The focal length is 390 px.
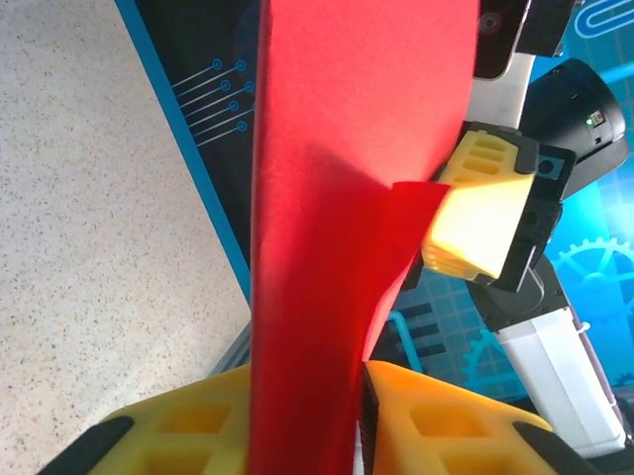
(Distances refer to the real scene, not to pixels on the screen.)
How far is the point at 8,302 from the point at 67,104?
0.245 m

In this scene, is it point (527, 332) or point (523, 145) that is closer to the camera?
point (523, 145)

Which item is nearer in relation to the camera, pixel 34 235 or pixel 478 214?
pixel 478 214

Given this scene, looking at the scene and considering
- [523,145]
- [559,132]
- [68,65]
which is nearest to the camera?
[523,145]

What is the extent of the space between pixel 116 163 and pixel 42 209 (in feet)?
0.435

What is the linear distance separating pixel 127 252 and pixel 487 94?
0.434m

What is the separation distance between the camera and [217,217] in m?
0.699

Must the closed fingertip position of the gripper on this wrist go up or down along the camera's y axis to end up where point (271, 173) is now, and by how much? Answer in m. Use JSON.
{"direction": "up", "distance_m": 0.044}

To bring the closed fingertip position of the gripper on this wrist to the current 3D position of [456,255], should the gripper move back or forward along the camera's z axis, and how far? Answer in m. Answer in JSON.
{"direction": "forward", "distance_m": 0.022}

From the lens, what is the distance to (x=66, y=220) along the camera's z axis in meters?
0.402

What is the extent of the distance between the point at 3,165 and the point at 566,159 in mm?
447

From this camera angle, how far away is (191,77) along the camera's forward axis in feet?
2.238

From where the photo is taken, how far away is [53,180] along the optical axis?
401 mm

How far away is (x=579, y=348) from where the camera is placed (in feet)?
0.985

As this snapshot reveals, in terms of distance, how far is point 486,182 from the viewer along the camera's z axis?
11.2 centimetres

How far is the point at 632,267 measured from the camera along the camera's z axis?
1.745ft

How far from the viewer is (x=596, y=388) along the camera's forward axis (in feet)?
1.035

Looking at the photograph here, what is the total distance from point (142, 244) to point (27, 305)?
0.165 metres

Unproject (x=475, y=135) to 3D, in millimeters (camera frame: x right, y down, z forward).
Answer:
(60, -39, 145)

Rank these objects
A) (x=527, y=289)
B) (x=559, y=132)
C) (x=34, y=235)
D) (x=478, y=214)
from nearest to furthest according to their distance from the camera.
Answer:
(x=478, y=214), (x=559, y=132), (x=527, y=289), (x=34, y=235)

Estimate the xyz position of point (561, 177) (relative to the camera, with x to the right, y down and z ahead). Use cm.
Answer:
(11.2, -2.7, 17.5)

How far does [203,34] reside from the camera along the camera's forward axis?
658 mm

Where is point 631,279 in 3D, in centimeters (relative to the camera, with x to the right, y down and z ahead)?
(44.3, 6.0, 53.7)

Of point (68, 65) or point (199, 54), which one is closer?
point (68, 65)

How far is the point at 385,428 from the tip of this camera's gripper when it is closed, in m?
0.032

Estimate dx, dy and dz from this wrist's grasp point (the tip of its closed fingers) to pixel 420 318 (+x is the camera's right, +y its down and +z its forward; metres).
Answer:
(0.175, 0.104, 0.562)
